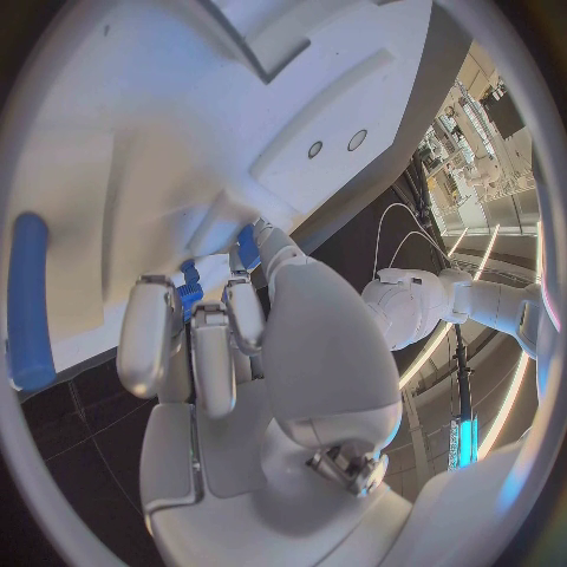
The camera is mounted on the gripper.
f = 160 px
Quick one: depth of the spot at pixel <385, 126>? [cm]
11 cm or so.

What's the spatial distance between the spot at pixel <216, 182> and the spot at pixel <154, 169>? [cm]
4 cm

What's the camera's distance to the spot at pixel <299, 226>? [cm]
It's roughly 24 cm from the lens.

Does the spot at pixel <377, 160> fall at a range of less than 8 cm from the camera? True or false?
false

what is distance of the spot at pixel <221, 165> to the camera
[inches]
3 in from the camera.

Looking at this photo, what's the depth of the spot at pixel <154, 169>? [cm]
Roughly 5 cm from the viewpoint.

